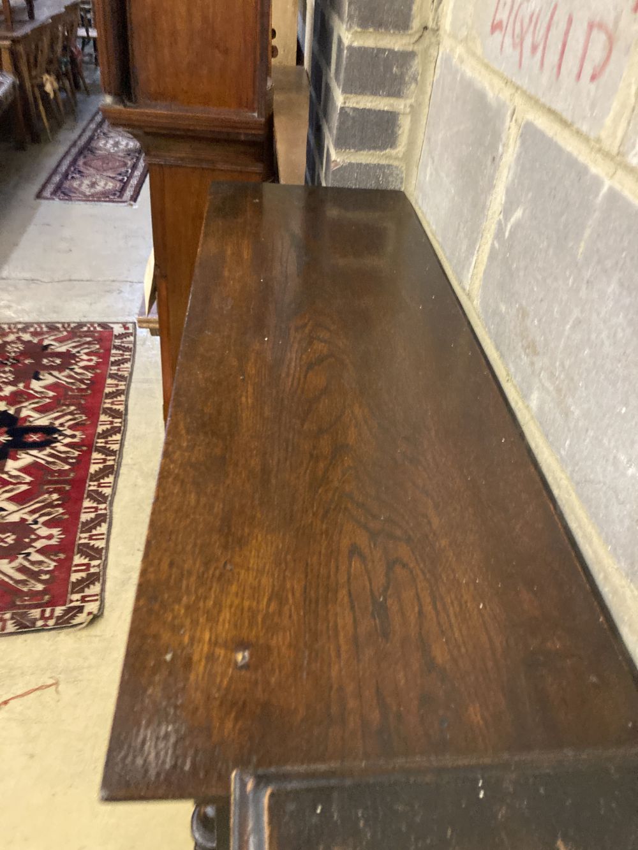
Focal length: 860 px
[request] The cinder block seen at (x=460, y=161) is how far from the camera? Report lengths in inches. No need to be exact.
[reply] around 33 inches
